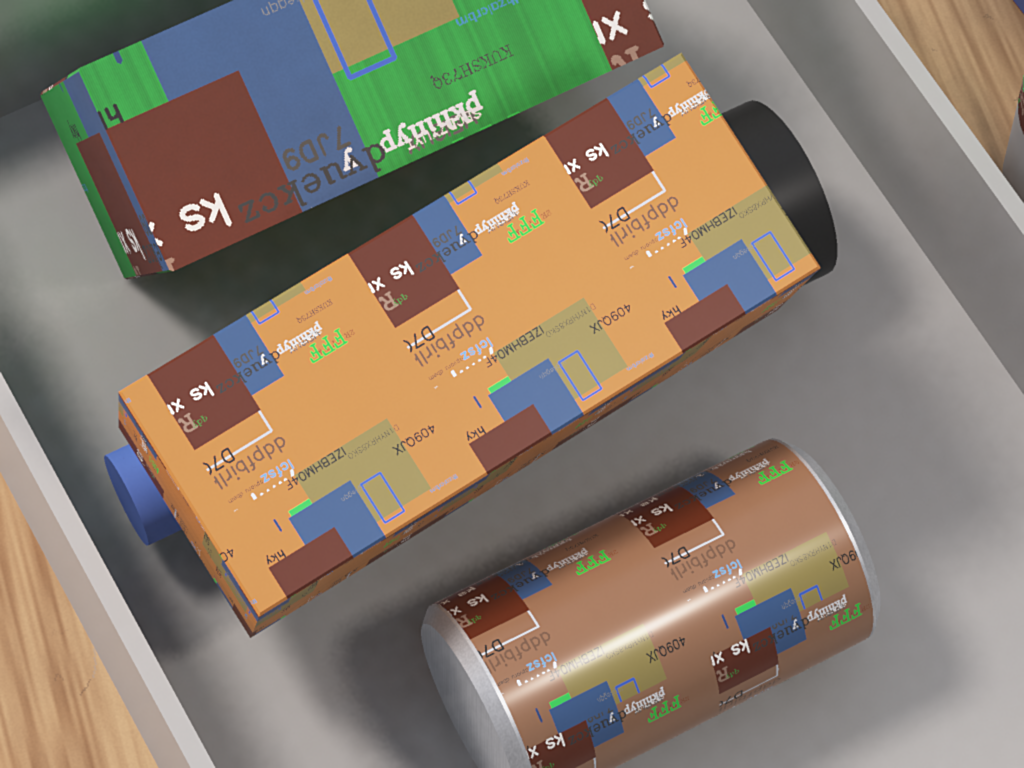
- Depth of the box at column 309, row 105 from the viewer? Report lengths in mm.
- 1037 mm
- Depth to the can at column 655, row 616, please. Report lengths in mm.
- 987 mm
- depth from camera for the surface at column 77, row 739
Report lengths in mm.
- 1041 mm
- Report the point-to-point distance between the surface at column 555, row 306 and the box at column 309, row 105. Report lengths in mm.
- 114 mm
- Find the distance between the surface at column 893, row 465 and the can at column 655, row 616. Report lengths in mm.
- 130 mm
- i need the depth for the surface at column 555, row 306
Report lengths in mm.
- 974 mm
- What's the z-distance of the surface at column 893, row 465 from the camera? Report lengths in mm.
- 1083 mm
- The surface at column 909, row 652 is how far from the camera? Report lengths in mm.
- 1052 mm
